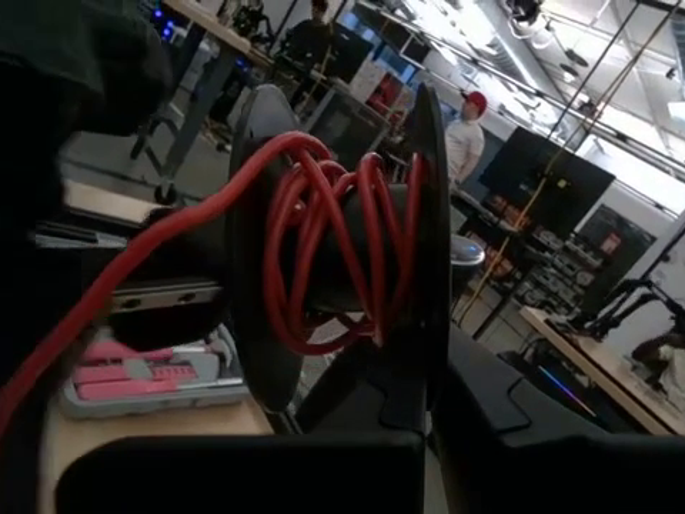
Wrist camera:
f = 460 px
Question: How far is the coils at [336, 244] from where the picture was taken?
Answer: 0.118 m

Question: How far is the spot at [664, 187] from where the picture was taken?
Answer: 4.281 m

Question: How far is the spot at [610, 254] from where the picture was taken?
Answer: 4.507 m

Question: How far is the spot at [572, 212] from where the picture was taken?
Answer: 2.347 m

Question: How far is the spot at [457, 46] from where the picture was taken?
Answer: 5.019 m

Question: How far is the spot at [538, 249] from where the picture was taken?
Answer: 2.472 m

